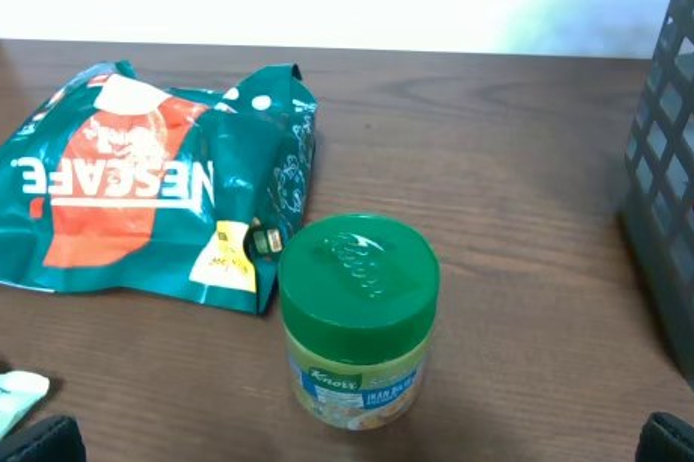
Query: I need the length of the green-lidded jar. Give it in inches. A rough figure will do.
Result: 4 in
Query: Which sits further from the lens, the green-lidded jar or the green packet?
Result: the green packet
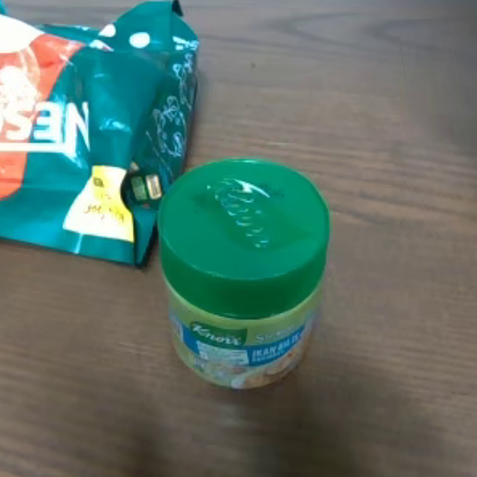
Query: Which sits further from the lens, the green Nescafe bag or the green-lidded jar?
Result: the green Nescafe bag
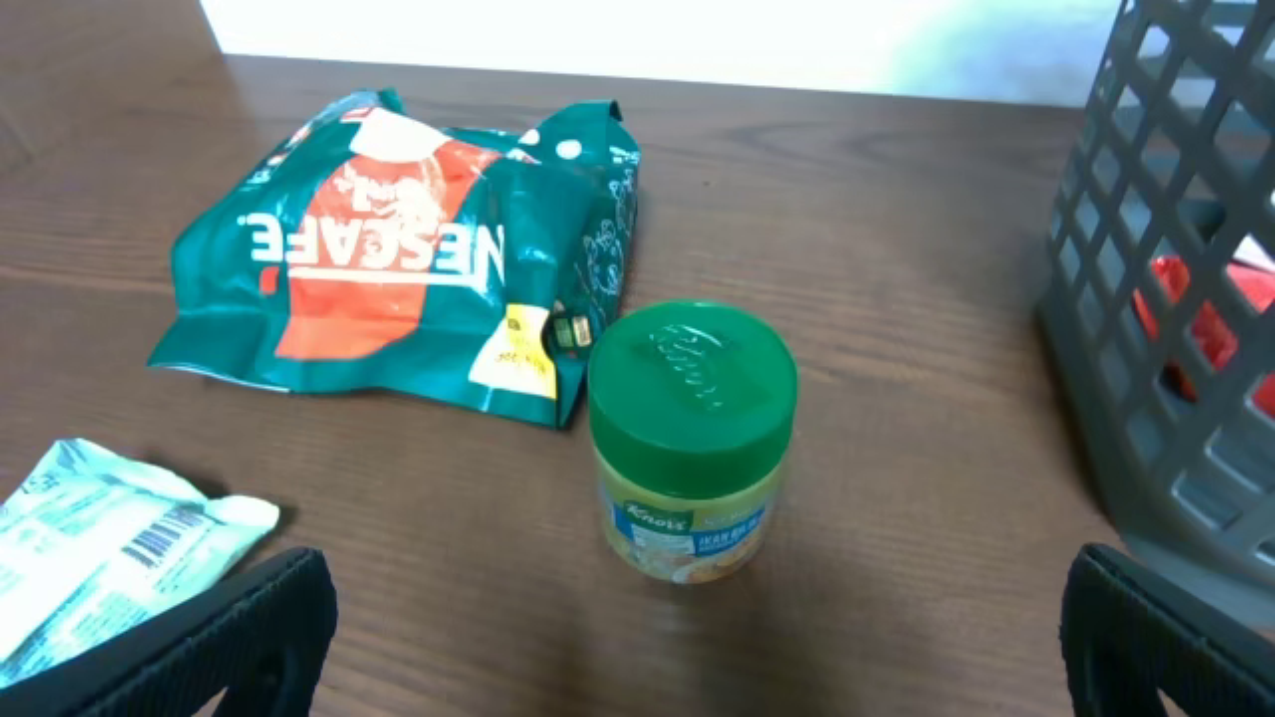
Query: Which sits further from the lens, the green packet or the green-lidded jar?
Result: the green packet
